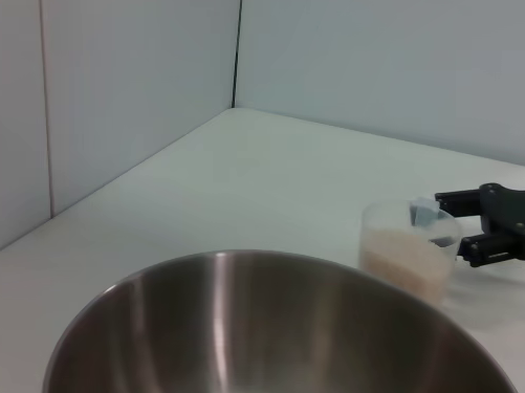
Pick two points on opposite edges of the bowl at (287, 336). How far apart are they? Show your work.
True size ≈ 20.8 cm
Edge pixels: (63, 334), (467, 334)
Size in pixels = 467 - 63 = 404 px
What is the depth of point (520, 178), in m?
0.735
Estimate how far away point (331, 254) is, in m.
0.571
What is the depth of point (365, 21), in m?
0.800
